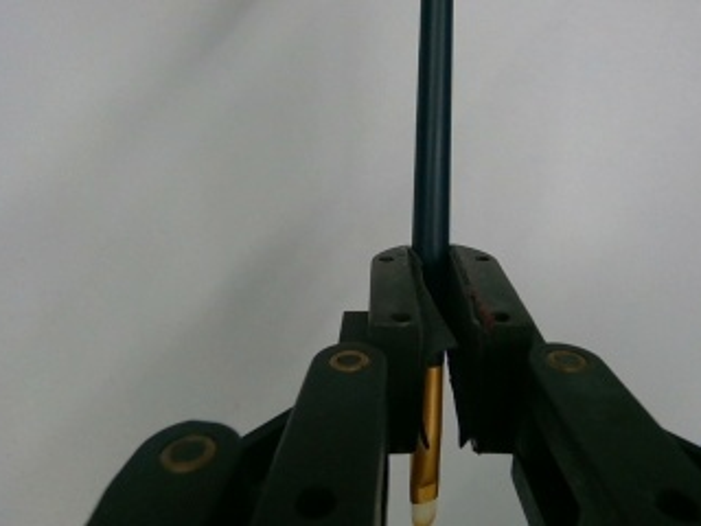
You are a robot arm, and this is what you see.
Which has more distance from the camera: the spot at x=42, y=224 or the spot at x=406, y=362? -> The spot at x=42, y=224 is the farther one.
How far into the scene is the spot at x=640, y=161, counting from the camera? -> It's roughly 17.3 cm from the lens.
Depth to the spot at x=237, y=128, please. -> Maybe 17.2 cm.
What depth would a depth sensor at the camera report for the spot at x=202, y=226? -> 17.4 cm from the camera.
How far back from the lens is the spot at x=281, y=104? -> It's 17.2 cm away.
